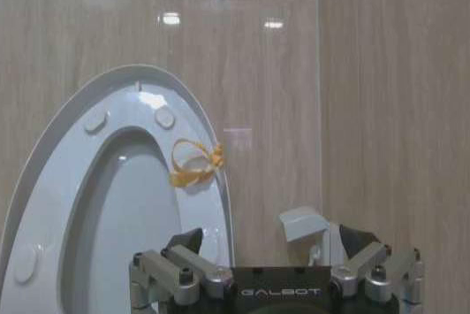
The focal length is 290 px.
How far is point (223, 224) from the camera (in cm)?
51.1
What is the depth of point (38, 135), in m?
0.76
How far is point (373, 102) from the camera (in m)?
0.64
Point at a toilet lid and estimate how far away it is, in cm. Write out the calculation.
Location: (94, 202)
Opposite edges: (10, 210), (229, 210)
Apparent size = 229 − 10 = 219 px
Physical size ≈ 36.7 cm
Depth = focal length × physical size / apparent size = 290 × 36.7 / 219 = 48.6 cm
